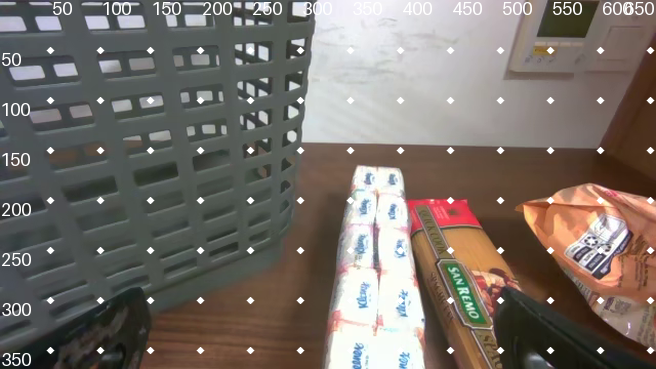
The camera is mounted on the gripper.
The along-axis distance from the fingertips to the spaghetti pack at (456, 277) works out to 162 mm.
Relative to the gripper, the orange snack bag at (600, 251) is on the right.
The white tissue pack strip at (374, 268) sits 166 mm from the gripper's fingertips.
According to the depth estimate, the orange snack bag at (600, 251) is 285 mm from the camera.
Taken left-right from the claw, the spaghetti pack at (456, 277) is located 116 mm right.
